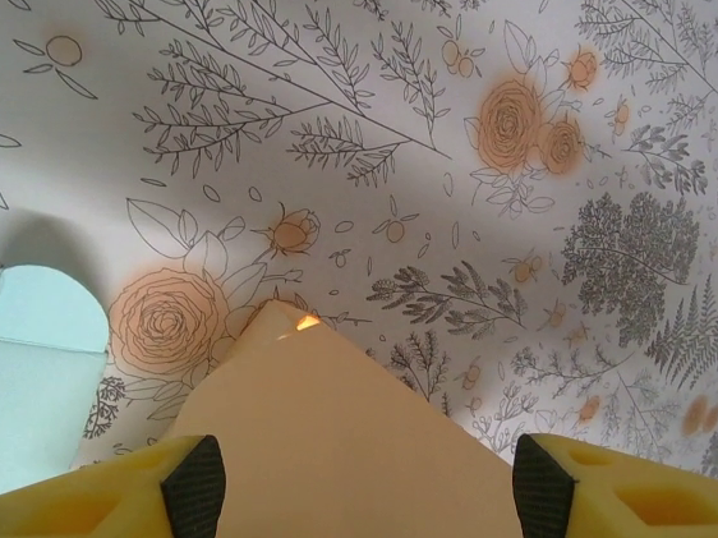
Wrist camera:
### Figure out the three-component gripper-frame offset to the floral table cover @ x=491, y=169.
right: 2.4 inches, then up: 0.6 inches, then forward: 6.5 inches

